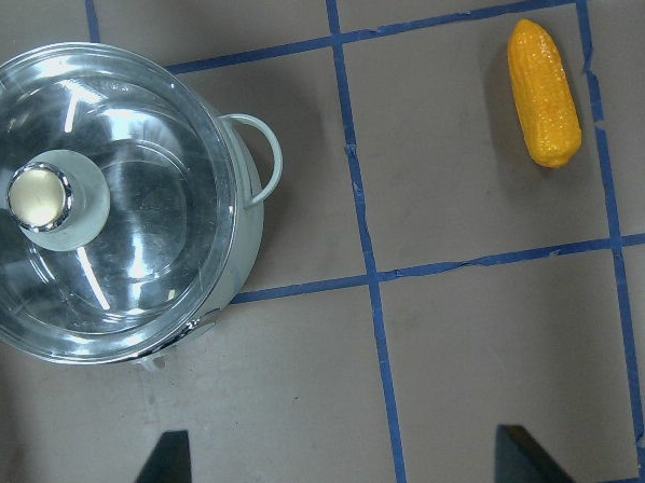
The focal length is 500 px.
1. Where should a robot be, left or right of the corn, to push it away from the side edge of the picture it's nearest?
right
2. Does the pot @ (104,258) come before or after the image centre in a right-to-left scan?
after
